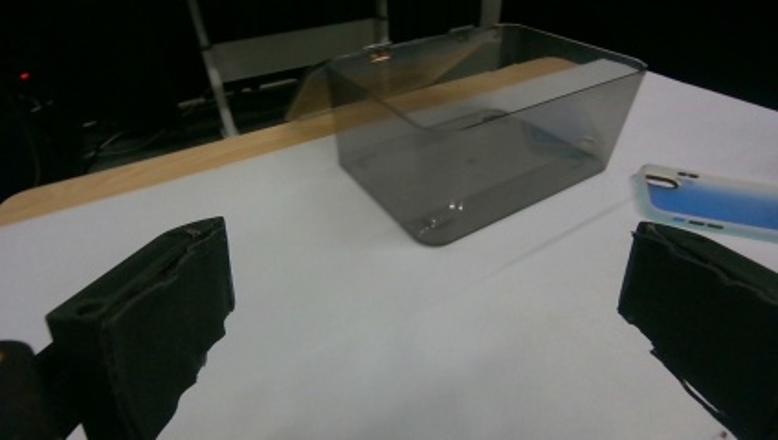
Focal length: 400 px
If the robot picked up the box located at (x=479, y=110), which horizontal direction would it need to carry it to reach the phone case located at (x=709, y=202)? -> right
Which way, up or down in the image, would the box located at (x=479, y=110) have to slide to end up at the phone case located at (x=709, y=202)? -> down
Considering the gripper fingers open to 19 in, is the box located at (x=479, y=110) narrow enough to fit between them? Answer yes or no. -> yes
